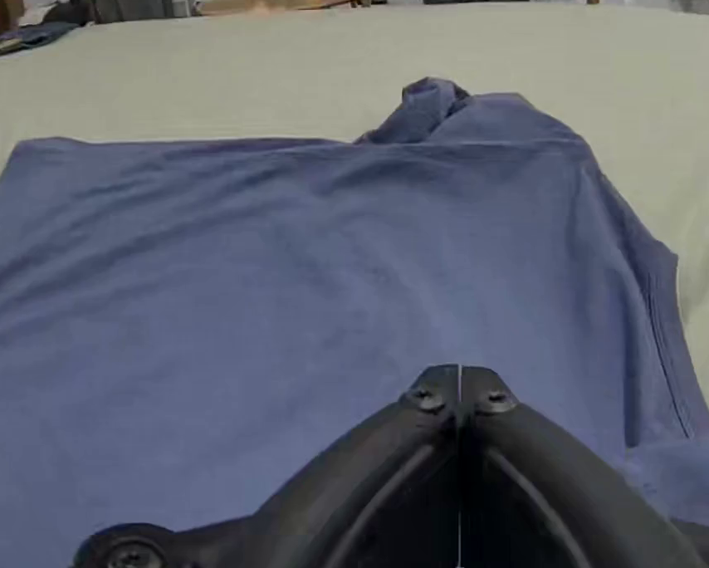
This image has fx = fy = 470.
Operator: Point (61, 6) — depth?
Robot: About 111.7 inches.
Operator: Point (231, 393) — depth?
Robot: About 11.0 inches.
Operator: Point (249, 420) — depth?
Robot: About 10.5 inches.
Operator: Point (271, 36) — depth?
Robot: About 30.3 inches.
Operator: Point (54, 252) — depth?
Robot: About 14.9 inches.
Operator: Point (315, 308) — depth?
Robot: About 12.5 inches.
